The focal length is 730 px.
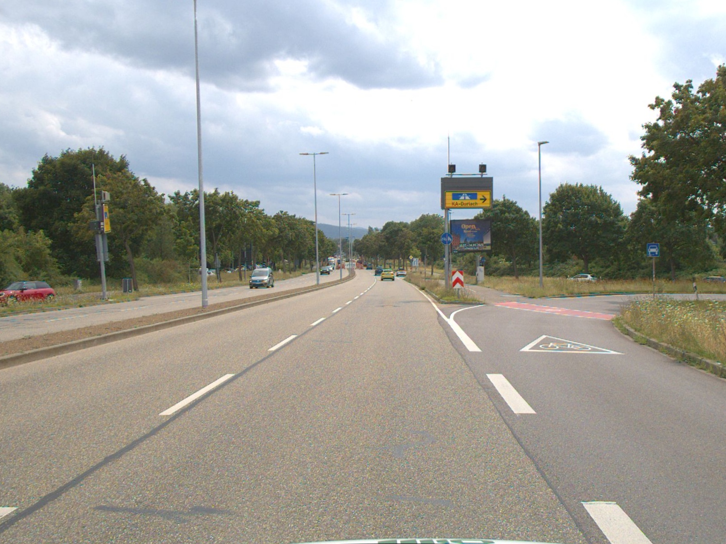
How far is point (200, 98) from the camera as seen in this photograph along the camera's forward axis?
986 inches

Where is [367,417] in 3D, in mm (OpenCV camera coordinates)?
(44, 1435, 7567)

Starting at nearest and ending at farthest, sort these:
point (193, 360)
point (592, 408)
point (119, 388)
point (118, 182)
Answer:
point (592, 408) < point (119, 388) < point (193, 360) < point (118, 182)

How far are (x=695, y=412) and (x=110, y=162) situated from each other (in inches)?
2657

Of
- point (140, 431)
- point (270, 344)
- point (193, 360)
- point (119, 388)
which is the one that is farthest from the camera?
point (270, 344)

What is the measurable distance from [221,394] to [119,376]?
7.45ft

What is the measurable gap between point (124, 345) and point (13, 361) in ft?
11.0

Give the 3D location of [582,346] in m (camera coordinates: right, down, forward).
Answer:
(4.50, 1.45, 14.82)

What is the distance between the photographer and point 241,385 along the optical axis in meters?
9.59

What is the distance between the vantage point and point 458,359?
12431mm

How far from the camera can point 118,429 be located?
7028 millimetres

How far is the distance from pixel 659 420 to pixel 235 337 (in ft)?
34.3

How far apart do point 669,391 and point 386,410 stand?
4.10 metres

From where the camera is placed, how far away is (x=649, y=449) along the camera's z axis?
20.1 ft

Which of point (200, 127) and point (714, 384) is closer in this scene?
point (714, 384)

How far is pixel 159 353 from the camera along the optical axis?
1327 centimetres

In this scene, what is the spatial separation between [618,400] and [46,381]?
7.34m

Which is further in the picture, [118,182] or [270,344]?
[118,182]

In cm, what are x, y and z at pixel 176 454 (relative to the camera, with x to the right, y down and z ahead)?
(-153, 143, 611)

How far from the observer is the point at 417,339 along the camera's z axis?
51.6 ft

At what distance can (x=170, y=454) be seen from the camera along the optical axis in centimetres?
609

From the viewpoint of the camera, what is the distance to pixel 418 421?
7.38 meters
